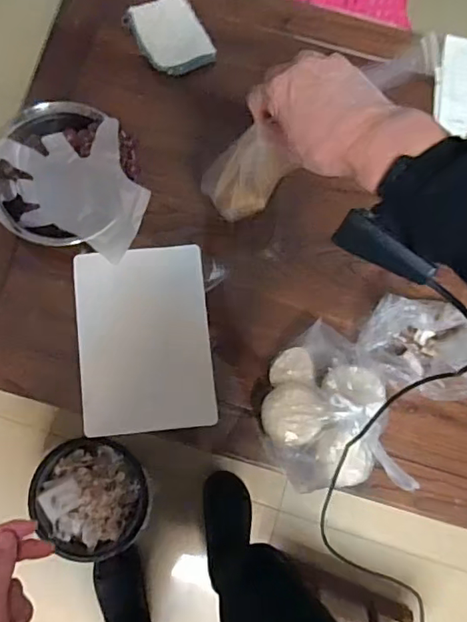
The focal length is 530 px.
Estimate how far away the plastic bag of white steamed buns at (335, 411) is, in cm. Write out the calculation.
Endpoints: (321, 321), (321, 489)
Real size ≈ 23.5 cm
Size in pixels = 489 - 321 = 168 px
Distance from the camera = focal length × real size / size in pixels = 530 × 23.5 / 168 = 74.1 cm
